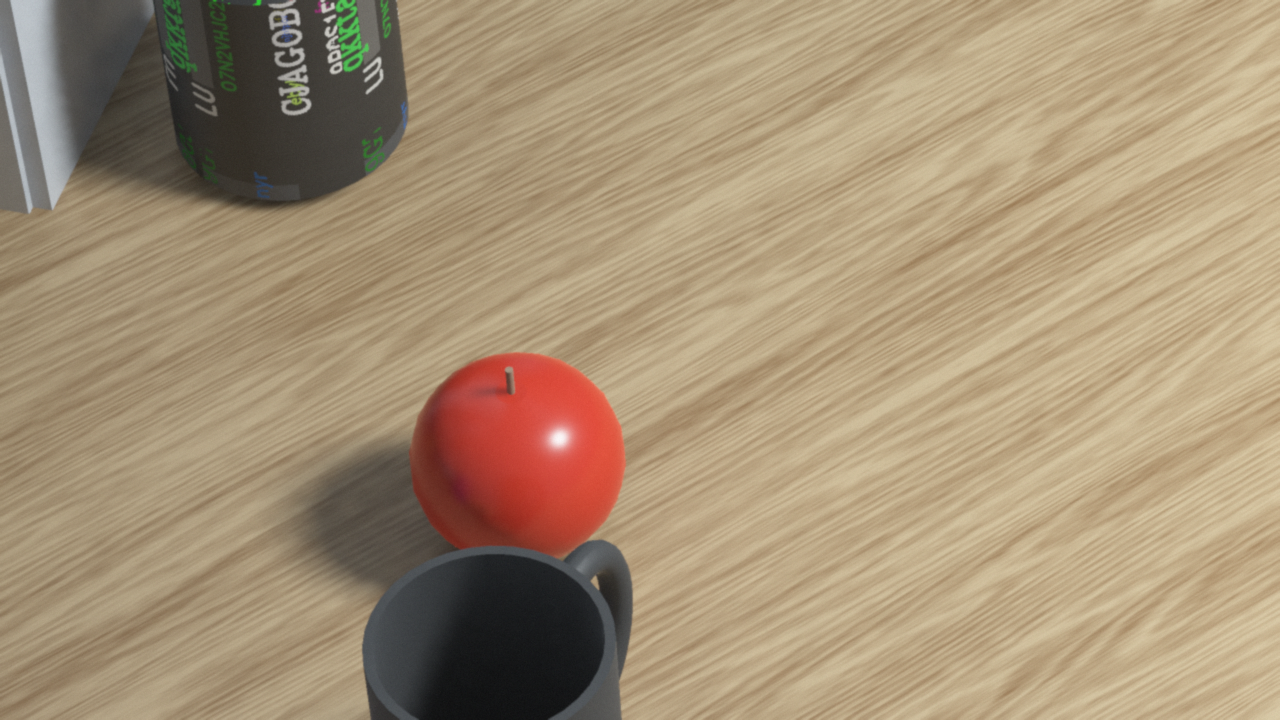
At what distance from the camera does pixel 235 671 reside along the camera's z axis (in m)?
1.36

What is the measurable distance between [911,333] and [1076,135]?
10.9cm

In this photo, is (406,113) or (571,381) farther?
(406,113)

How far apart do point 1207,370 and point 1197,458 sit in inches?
1.52

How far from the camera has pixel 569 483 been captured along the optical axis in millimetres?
1346

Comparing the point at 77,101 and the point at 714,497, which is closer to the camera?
the point at 714,497

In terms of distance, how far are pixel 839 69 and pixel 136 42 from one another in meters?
0.25

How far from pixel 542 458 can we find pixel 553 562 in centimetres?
10.3

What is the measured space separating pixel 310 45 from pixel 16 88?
0.10 m

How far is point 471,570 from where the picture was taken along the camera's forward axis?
49.24 inches

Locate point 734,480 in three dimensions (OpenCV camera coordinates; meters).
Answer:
(0.030, 0.039, 1.406)

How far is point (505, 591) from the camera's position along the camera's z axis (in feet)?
4.13

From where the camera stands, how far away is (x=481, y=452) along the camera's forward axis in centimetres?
134.3

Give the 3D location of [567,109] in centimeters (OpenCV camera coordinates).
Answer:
(-2.5, -8.7, 152.6)

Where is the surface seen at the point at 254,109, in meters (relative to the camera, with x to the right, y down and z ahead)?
(-0.129, -0.084, 1.461)

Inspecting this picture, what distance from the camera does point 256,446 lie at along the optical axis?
1.43 meters

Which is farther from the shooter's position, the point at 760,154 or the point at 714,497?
the point at 760,154

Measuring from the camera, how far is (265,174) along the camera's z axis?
1484 mm

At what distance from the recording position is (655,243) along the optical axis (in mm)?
1480

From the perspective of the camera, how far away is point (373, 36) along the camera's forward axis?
4.797ft

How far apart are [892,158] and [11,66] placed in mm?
300
